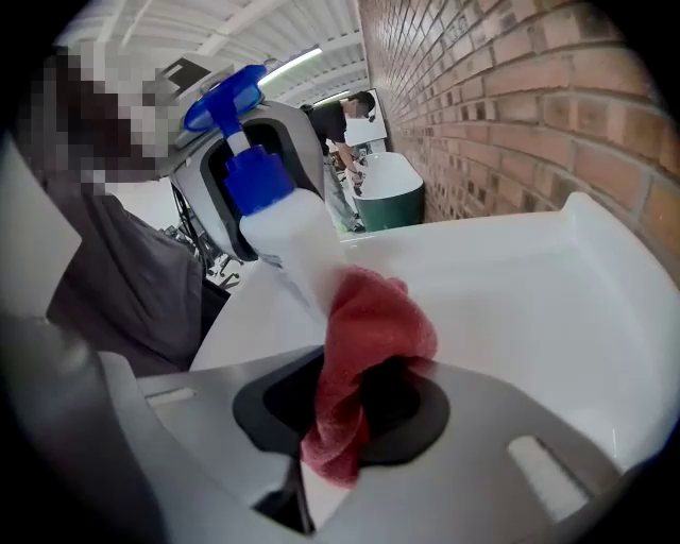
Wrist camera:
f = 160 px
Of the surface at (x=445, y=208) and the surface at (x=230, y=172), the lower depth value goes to the surface at (x=230, y=172).
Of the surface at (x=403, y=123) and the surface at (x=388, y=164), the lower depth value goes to the surface at (x=403, y=123).
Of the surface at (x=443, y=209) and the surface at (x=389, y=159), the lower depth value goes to the surface at (x=443, y=209).
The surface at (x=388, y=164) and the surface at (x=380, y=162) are 112 millimeters apart.
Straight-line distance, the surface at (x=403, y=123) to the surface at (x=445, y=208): 1092 millimeters.
